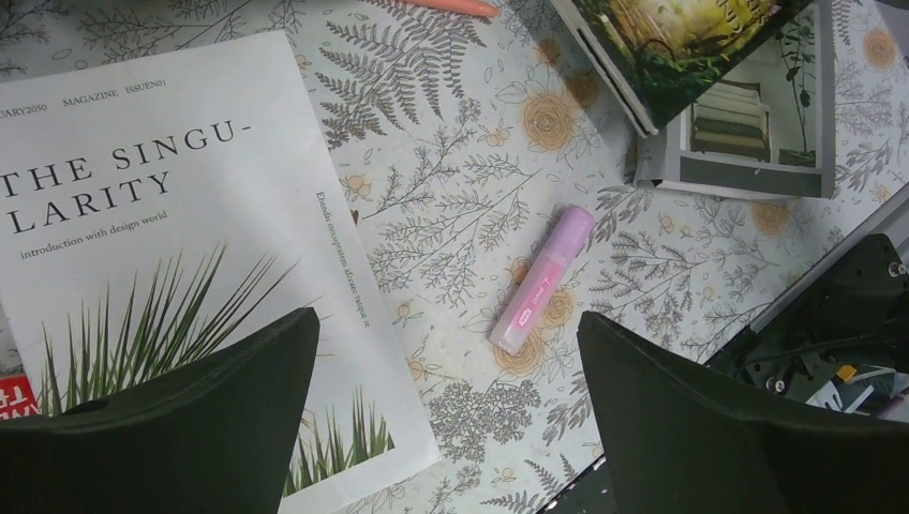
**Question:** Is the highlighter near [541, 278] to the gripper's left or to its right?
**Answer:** right

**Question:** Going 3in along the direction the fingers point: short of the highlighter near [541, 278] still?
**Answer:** yes

